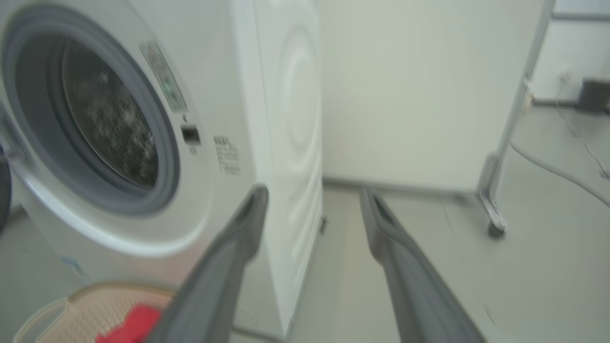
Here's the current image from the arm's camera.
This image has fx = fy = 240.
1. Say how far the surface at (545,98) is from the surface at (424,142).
around 290.4 cm
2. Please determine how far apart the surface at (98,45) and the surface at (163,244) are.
around 33.3 cm
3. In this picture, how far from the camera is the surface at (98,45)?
around 27.8 cm
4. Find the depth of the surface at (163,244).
around 44.9 cm
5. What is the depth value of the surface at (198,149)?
around 32.2 cm
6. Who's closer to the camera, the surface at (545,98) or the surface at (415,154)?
the surface at (415,154)
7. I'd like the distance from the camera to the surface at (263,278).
around 40.7 cm
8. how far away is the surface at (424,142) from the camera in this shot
around 83.7 cm
